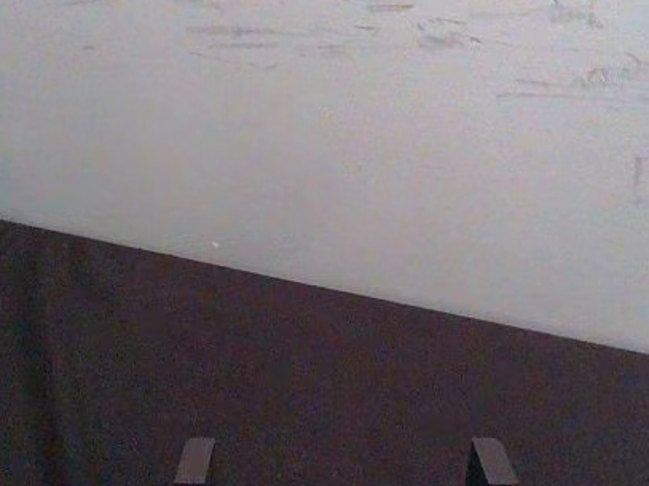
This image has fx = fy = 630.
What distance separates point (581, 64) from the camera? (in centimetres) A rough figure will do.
32 cm.

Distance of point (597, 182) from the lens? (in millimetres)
342 mm.

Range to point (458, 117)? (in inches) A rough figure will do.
14 in.

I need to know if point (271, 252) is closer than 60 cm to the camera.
Yep.

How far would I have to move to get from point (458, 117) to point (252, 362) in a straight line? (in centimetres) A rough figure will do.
18 cm.

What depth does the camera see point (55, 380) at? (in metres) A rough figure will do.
0.33 m.

